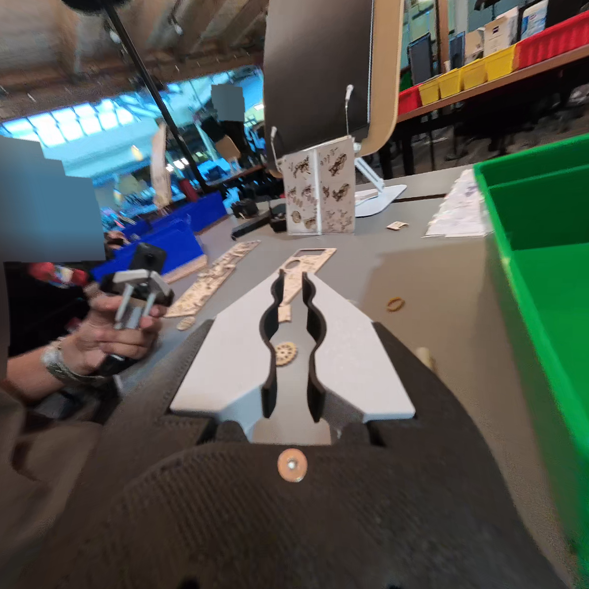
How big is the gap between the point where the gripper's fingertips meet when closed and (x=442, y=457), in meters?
0.115

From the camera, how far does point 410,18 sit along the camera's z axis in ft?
15.635

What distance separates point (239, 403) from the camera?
0.066m

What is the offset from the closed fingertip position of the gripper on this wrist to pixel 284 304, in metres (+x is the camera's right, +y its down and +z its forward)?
(-0.014, 0.029, 0.210)

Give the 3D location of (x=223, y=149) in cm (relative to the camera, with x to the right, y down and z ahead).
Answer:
(-81.4, -165.9, 283.4)

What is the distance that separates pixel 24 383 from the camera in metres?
0.334

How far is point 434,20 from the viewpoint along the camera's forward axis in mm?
4316

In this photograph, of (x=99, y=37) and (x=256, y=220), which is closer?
(x=256, y=220)

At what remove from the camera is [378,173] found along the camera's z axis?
292.5 centimetres

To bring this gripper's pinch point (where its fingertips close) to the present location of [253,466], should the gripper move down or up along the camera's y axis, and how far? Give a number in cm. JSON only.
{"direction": "down", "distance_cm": 4.9}

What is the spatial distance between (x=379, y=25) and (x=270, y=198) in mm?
2785

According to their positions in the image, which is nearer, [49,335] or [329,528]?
[329,528]

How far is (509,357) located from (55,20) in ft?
21.279

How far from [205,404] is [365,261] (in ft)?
1.150

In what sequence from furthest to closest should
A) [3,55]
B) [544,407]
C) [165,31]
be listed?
[165,31]
[3,55]
[544,407]

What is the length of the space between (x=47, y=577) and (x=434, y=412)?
8.1cm

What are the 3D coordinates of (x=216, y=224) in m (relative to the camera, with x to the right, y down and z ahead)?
(-0.341, -0.307, 1.083)

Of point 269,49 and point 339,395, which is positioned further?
point 269,49

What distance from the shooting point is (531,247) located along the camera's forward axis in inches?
10.50

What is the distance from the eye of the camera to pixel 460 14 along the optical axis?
453.5 cm

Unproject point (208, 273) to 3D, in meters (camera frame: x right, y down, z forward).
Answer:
(-0.207, -0.050, 0.592)

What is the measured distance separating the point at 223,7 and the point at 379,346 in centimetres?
716.3

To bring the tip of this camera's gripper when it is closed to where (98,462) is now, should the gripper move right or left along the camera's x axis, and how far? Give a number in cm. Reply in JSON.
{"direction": "left", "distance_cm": 4.3}

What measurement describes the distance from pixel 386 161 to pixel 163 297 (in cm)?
225.5

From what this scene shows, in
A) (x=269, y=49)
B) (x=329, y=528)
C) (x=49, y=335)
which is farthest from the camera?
(x=49, y=335)

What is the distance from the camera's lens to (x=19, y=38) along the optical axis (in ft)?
11.970

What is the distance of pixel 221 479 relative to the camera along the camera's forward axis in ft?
0.157
